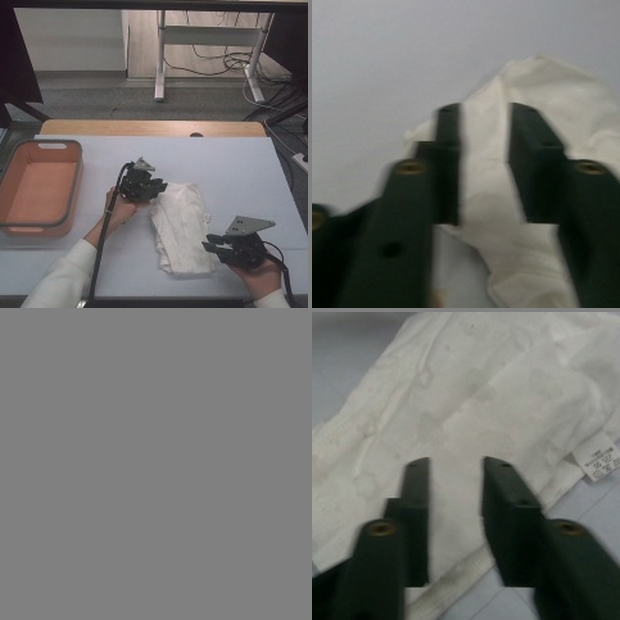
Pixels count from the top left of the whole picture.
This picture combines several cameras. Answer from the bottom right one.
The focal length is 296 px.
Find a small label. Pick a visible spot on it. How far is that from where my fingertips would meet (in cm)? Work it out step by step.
Where the fingertips would meet: at (452, 487), depth ≈ 11.2 cm
Small label: at (601, 464), depth ≈ 15.8 cm
Forward = object depth - fingertip depth = 15.8 - 11.2 = 4.6 cm
Right of the fingertips ≈ 8.4 cm
Down from the fingertips ≈ -0.9 cm
Straight-line distance = sqrt(forward^2 + right^2 + down^2) = sqrt(4.6^2 + 8.4^2 + (-0.9)^2) = 9.6 cm
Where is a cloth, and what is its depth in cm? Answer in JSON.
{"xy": [496, 390], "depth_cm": 16.4}
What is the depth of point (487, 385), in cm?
16.5
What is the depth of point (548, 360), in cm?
17.0
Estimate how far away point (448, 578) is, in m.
0.142
